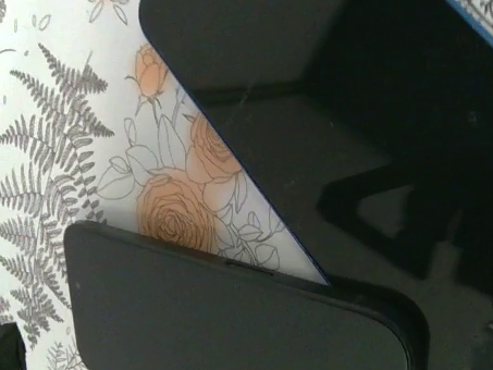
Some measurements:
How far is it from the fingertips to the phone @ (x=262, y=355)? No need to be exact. Approx. 6 cm.
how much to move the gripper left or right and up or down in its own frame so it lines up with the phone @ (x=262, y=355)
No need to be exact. 1 cm right and 4 cm down.
